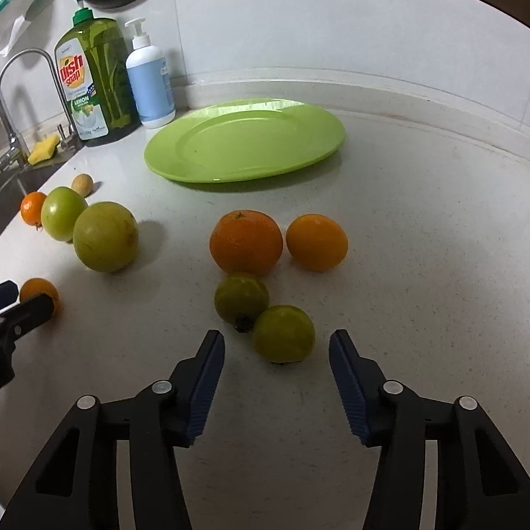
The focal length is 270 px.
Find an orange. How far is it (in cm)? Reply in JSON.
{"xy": [247, 238], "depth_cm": 14.1}
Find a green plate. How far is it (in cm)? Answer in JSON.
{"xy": [242, 139], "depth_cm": 28.1}
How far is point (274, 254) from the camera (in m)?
0.147
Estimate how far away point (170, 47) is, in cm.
31.3
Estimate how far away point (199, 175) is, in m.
0.213
